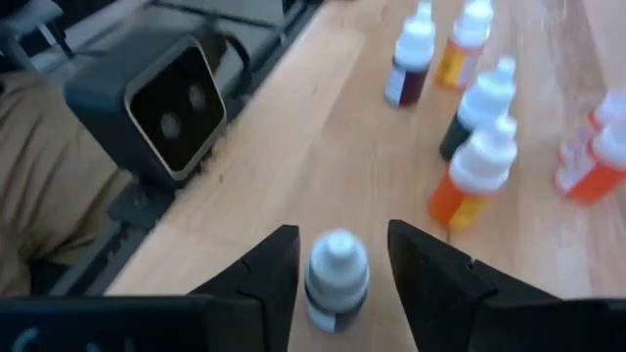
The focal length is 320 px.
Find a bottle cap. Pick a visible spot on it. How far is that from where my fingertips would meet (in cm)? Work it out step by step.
Where the fingertips would meet: pixel (345, 231), depth: about 10.9 cm
Bottle cap: pixel (487, 98), depth: about 11.6 cm
Forward = object depth - fingertip depth = 11.6 - 10.9 = 0.7 cm
Right of the fingertips: about 5.4 cm
Down from the fingertips: about -4.8 cm
Straight-line distance = sqrt(forward^2 + right^2 + down^2) = sqrt(0.7^2 + 5.4^2 + (-4.8)^2) = 7.3 cm
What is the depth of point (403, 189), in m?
0.14
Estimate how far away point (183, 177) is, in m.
0.13
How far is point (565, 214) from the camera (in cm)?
12.8
